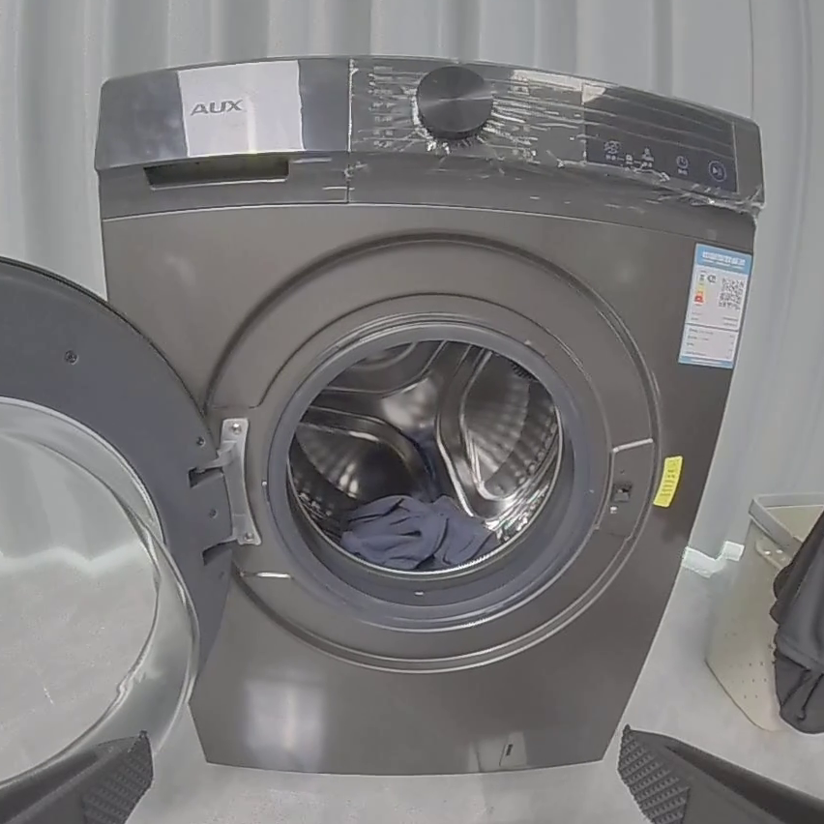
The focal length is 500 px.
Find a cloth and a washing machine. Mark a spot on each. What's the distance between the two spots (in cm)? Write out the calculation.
Cloth: pixel (404, 533), depth ≈ 63.6 cm
Washing machine: pixel (352, 482), depth ≈ 80.1 cm
Gap in the image plane ≈ 9.9 cm
Depth gap = 80.1 - 63.6 = 16.5 cm
Distance = √(gap in the image plane² + depth gap²) = √(9.9² + 16.5²) = 19.2 cm
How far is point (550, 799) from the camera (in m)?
0.631
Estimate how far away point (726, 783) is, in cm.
6.3
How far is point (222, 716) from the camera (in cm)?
61.1
